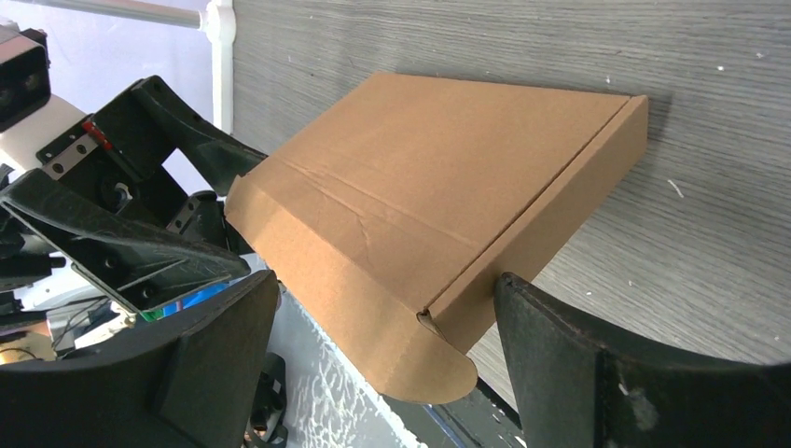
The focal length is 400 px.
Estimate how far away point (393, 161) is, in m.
0.208
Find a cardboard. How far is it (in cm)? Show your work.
Position in the image: (432, 189)
Opposite edges: (315, 318), (574, 91)
Size in the image = sqrt((574 - 315)^2 + (318 - 91)^2) = 344 px
Real size: about 16.0 cm
Depth = focal length * real size / size in the image = 400 * 16.0 / 344 = 18.6 cm
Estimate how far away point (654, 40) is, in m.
0.179
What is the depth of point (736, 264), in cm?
16.7
